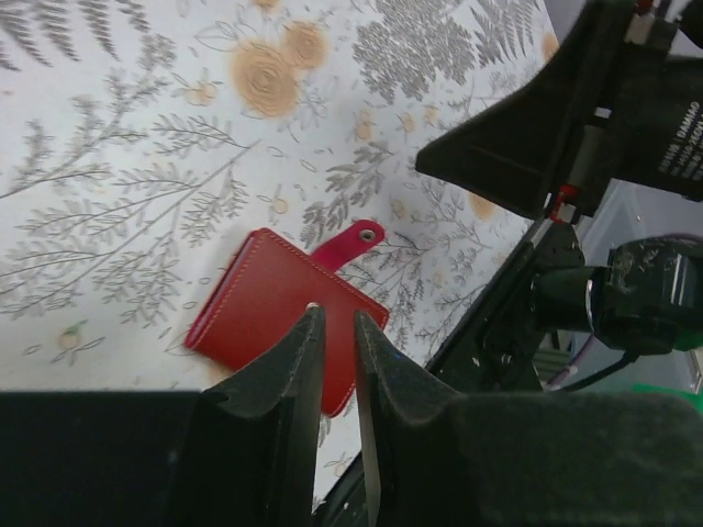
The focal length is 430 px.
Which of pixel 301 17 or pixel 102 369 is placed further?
pixel 301 17

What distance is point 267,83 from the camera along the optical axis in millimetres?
263

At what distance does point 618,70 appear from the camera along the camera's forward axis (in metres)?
0.17

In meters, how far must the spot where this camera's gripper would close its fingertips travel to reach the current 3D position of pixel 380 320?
0.13

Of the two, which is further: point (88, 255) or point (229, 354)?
point (229, 354)

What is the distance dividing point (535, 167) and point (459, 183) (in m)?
0.04

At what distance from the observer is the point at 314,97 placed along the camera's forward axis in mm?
283

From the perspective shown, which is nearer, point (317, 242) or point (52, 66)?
point (52, 66)

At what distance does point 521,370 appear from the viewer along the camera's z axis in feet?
1.33

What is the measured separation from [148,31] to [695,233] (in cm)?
68.1

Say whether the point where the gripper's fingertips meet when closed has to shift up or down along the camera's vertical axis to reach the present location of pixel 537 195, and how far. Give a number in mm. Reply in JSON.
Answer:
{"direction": "up", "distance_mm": 54}

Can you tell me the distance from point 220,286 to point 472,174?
15.5cm

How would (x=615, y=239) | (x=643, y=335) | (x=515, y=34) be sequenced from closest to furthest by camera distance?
(x=643, y=335), (x=515, y=34), (x=615, y=239)

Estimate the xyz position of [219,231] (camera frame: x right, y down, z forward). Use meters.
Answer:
(-0.070, -0.020, 0.243)

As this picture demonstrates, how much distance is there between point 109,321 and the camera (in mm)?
209

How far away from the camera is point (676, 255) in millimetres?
314

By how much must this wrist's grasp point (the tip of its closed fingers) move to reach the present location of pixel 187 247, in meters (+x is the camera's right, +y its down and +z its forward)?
(-0.082, -0.029, 0.082)

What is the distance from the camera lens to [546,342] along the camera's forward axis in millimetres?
441

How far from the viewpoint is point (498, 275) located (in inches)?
15.86

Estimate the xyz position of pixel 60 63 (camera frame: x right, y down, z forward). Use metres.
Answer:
(-0.132, -0.096, 0.199)

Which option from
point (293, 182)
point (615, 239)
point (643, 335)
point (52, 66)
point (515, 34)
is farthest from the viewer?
point (615, 239)

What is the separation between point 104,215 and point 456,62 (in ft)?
1.01

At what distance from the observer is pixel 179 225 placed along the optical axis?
23.0 cm

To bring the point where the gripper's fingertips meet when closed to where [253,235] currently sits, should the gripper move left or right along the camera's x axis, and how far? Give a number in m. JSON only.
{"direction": "left", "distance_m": 0.049}

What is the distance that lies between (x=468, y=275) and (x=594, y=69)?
217 millimetres

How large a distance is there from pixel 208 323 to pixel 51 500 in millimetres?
197

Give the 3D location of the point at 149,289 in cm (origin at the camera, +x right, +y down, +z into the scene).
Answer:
(-9.9, 1.1, 22.0)
